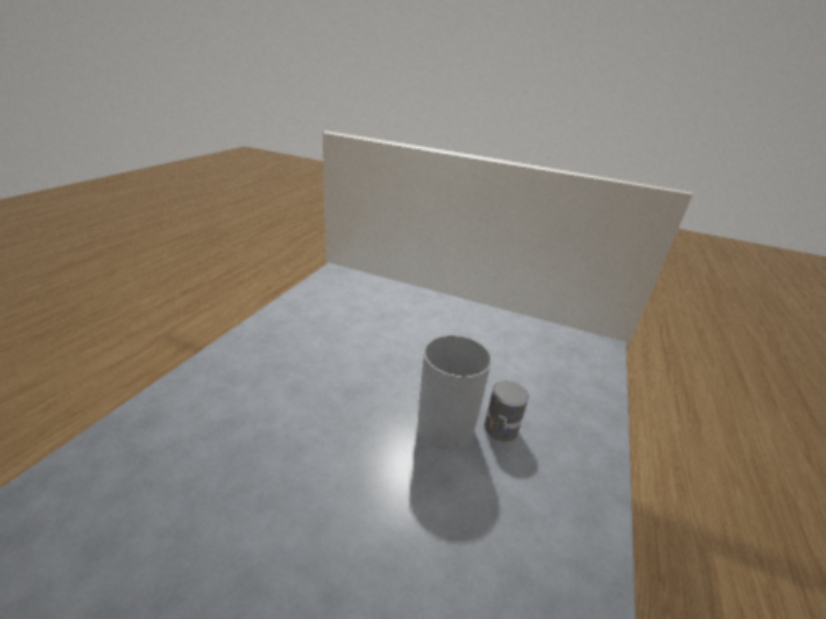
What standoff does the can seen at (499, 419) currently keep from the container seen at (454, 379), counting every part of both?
1.9 centimeters
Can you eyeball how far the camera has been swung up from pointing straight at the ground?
59°
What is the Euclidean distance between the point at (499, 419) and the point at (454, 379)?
17.2 centimeters
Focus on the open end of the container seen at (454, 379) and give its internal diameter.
12.5 centimeters
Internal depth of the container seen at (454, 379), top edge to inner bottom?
19.3 centimeters
